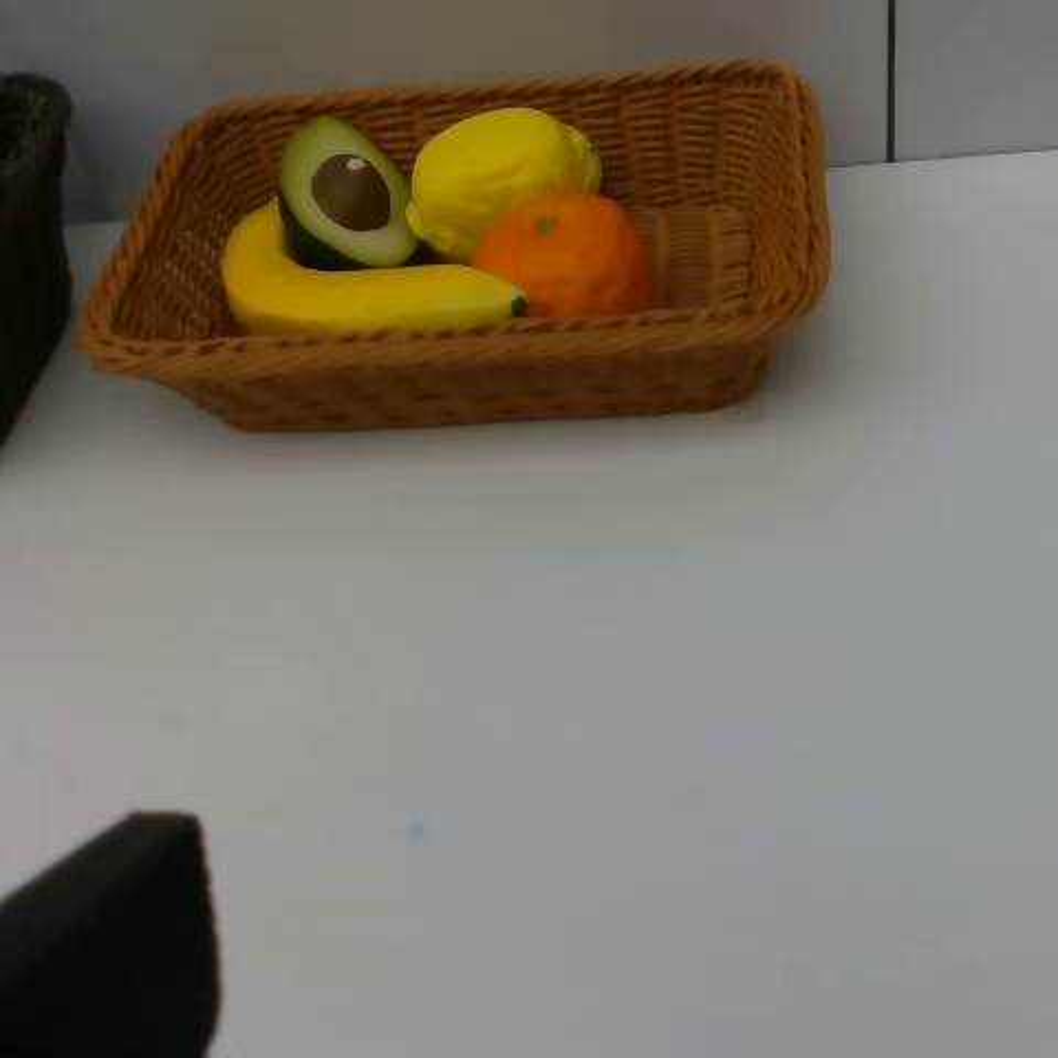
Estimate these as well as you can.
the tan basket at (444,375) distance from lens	21 in
